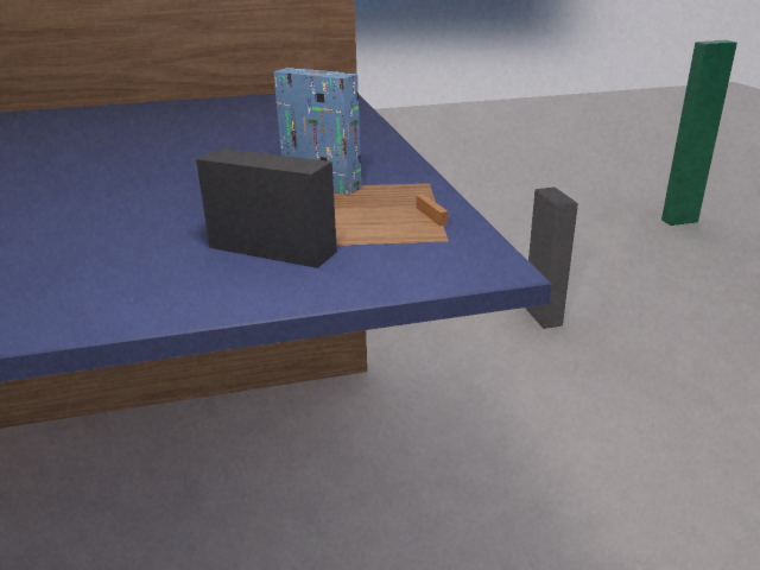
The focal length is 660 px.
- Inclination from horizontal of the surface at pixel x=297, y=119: 90°
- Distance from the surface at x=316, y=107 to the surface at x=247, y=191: 0.252 metres
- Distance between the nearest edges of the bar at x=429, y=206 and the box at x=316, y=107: 0.116 metres
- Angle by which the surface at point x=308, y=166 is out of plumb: 89°
